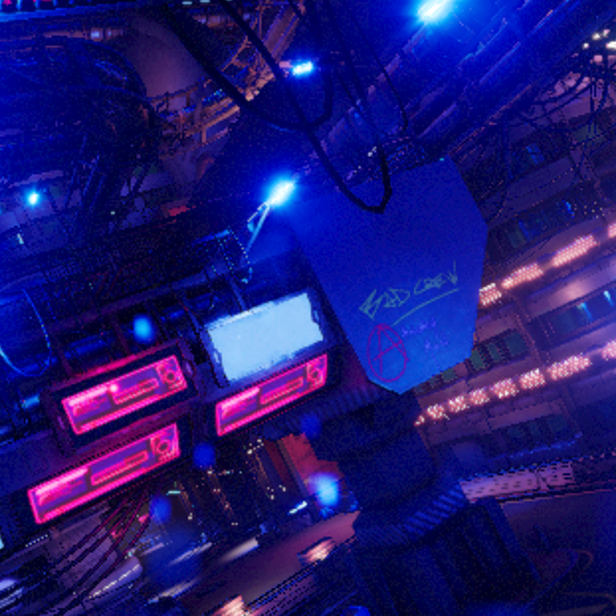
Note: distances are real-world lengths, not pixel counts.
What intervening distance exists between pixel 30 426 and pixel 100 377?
78.4 inches

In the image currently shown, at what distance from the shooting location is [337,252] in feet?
61.7

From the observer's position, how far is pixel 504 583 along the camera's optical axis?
1903cm

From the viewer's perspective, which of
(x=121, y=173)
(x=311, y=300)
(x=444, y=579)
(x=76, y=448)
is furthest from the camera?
(x=121, y=173)

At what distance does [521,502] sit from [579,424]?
198 inches

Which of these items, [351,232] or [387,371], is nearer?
[387,371]

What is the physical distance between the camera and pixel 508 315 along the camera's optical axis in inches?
1305

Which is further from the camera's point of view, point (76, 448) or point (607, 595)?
point (607, 595)

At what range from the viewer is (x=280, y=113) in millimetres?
26805

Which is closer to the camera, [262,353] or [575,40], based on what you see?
[262,353]

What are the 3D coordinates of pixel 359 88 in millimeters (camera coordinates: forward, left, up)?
(7436, -485, 2310)

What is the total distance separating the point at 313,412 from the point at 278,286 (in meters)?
5.02

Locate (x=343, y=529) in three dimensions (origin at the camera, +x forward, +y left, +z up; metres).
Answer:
(38.85, -2.11, -14.07)

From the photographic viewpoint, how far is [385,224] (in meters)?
20.2

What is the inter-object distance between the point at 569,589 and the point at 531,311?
51.1 ft

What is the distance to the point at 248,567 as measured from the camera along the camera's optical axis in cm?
4019

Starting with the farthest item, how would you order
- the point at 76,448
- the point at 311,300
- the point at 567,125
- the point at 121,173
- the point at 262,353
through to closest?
the point at 567,125 → the point at 121,173 → the point at 311,300 → the point at 262,353 → the point at 76,448

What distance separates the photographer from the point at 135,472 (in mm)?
14526

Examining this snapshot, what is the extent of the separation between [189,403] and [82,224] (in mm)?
20584

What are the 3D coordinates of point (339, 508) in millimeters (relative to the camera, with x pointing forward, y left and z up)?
(44563, -2109, -14518)

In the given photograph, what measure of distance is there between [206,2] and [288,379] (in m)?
53.4

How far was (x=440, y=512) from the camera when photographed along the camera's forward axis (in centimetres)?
2094

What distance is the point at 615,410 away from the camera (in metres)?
31.6
